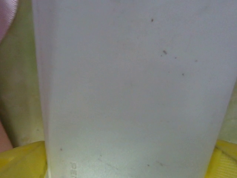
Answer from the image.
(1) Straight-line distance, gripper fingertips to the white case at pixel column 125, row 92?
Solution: Around 4.2cm
